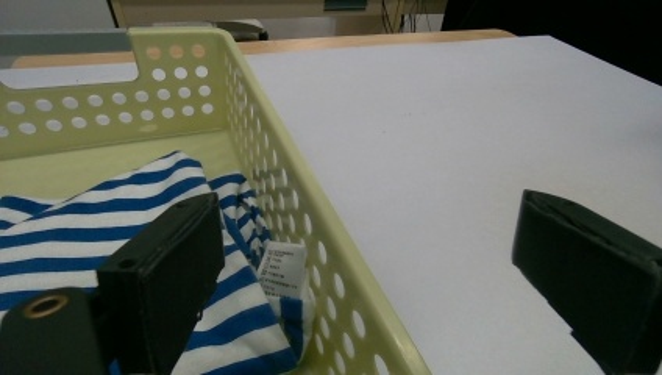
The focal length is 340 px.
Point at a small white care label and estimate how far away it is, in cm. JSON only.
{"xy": [281, 269], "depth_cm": 15.0}
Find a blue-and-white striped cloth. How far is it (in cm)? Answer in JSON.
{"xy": [61, 236], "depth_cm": 16.6}
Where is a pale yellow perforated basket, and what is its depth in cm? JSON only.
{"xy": [83, 132], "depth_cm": 24.9}
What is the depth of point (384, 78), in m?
0.406
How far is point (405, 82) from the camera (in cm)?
40.7
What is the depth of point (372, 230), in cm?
23.1
